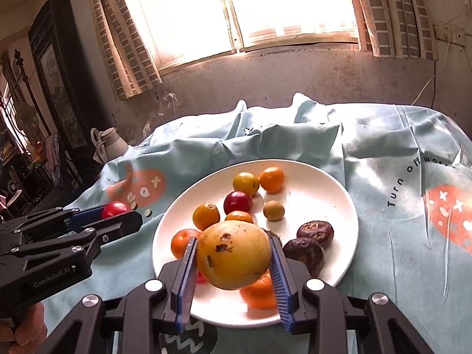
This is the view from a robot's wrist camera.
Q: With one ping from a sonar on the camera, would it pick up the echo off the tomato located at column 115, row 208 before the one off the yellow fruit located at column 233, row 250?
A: no
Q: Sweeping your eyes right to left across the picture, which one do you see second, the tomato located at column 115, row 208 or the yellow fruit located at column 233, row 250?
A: the tomato
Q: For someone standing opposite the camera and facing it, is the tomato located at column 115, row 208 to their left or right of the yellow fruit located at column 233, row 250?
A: right
